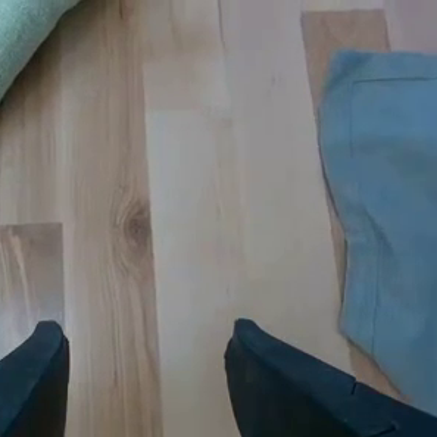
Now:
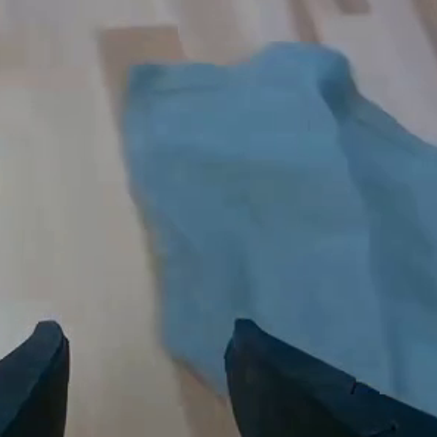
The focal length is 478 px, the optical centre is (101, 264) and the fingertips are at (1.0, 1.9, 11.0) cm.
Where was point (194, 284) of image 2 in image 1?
[382, 273]
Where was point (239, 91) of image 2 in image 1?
out of view
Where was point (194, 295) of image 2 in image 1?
[381, 283]
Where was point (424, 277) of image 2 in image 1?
out of view
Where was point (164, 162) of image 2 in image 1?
[364, 151]
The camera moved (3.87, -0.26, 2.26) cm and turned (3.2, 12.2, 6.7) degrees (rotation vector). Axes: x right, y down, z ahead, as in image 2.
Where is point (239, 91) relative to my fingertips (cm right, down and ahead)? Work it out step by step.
Same point in image 1: out of view, so can't triangulate
Depth by eye ≈ 23.4 cm
Right of the camera = (x − centre x) × depth / focal length = (239 − 101) × 23.4 / 478 = 6.8 cm
Down from the camera = (y − centre y) × depth / focal length = (91 − 264) × 23.4 / 478 = -8.5 cm
From the fingertips = (right, down, depth) − fingertips = (6.8, -8.5, 23.4) − (1.0, 1.9, 11.0) = (5.8, -10.4, 12.4) cm
Between the fingers? no
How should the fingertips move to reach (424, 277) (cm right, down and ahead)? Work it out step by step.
Same point in image 1: out of view, so can't triangulate
Depth by eye ≈ 20.3 cm
Right of the camera ≈ 13.9 cm
Down from the camera ≈ 0.5 cm
From the fingertips = (right, down, depth) − fingertips = (13.9, 0.5, 20.3) − (1.0, 1.9, 11.0) = (12.9, -1.4, 9.3) cm
Between the fingers? no
